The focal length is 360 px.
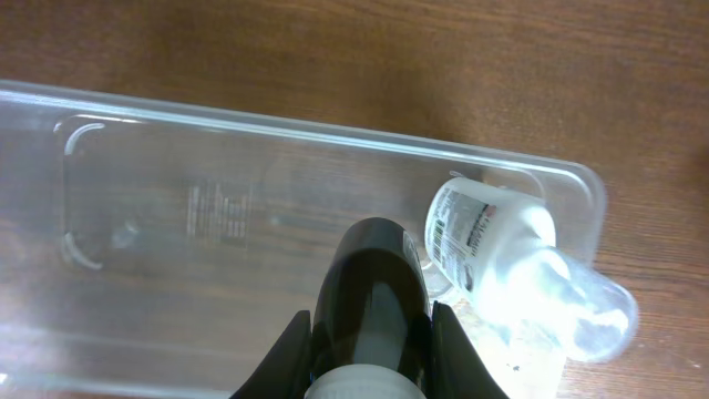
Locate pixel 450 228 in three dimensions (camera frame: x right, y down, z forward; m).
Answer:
(0.058, 0.018, 0.210)

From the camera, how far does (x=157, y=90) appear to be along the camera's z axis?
0.779 ft

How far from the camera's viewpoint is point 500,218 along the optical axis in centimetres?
16.7

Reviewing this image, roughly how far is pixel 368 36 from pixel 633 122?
0.20m

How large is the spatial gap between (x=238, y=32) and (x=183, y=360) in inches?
9.55

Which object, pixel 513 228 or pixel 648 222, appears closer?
pixel 513 228

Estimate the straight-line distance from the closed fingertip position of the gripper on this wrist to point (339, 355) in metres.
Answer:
0.02

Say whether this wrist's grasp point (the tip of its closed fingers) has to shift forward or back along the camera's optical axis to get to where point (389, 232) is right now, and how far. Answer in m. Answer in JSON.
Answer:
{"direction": "forward", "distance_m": 0.021}

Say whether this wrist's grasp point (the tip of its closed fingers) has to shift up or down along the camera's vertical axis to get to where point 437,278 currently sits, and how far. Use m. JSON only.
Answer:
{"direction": "down", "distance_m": 0.025}

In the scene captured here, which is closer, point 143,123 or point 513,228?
point 513,228

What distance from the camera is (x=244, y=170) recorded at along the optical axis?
24.9cm

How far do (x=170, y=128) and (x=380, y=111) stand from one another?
14.3 centimetres

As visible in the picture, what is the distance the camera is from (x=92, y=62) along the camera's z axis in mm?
232

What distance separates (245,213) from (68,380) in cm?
19.1

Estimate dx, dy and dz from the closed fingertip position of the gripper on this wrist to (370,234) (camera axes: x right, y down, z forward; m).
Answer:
(0.006, -0.024, 0.017)

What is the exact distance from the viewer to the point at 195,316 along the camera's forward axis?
0.27m

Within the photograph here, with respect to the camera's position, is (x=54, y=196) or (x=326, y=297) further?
(x=54, y=196)

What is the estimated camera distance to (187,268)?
0.26 metres

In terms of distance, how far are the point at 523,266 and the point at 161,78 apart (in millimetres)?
241

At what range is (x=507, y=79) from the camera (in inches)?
9.81

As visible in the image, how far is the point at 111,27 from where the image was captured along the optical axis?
22.9 centimetres

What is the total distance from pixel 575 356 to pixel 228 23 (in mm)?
255

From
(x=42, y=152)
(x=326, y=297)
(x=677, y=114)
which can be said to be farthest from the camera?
(x=677, y=114)

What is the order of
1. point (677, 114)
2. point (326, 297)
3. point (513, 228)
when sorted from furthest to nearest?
point (677, 114), point (513, 228), point (326, 297)

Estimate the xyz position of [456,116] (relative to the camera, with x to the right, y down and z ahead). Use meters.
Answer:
(0.074, -0.057, 0.252)

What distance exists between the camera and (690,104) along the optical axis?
260mm

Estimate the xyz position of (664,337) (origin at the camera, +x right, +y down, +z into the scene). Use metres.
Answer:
(0.258, 0.115, 0.294)
